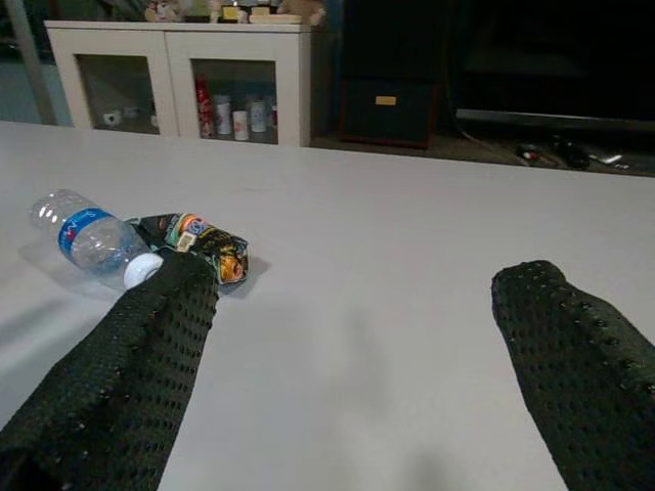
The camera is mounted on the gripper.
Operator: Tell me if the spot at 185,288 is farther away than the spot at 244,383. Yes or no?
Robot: no
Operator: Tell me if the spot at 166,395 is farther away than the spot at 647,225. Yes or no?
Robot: no
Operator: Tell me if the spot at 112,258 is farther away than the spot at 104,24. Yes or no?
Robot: no
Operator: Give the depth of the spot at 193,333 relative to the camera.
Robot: 8.7 centimetres
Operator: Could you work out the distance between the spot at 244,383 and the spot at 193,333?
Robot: 16.1 centimetres
